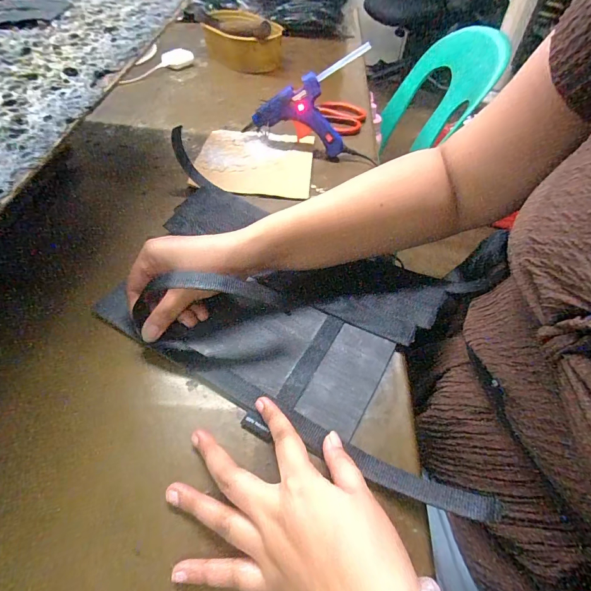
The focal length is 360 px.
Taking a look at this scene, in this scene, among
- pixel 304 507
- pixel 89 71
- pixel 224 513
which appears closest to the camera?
pixel 304 507

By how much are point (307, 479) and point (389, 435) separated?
9.2 cm

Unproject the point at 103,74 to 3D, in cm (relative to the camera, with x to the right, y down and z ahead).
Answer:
(-15.2, -17.5, 28.4)

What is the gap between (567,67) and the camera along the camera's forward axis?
215 millimetres

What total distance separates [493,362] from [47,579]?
13.12 inches

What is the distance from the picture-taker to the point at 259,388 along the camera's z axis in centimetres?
28.9

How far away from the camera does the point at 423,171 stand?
0.324 metres

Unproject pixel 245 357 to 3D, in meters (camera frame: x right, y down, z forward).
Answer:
(-0.043, 0.053, 0.306)

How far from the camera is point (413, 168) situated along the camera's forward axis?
329 mm

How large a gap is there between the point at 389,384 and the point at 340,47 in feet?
2.881

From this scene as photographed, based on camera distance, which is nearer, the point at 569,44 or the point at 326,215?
the point at 569,44

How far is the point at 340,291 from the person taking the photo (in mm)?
358

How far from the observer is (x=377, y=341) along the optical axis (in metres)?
0.322

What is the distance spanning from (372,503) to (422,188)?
0.835ft

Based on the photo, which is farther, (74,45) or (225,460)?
(74,45)

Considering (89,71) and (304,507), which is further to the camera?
(89,71)

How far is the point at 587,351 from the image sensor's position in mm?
179

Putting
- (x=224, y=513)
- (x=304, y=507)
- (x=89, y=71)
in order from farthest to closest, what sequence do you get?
1. (x=89, y=71)
2. (x=224, y=513)
3. (x=304, y=507)

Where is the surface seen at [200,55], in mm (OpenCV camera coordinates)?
(-194, -490, 727)

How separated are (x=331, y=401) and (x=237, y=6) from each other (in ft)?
3.221

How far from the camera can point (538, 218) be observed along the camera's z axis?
0.708ft

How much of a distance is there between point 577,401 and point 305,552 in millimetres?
162

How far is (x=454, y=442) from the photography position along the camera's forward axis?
1.022 ft
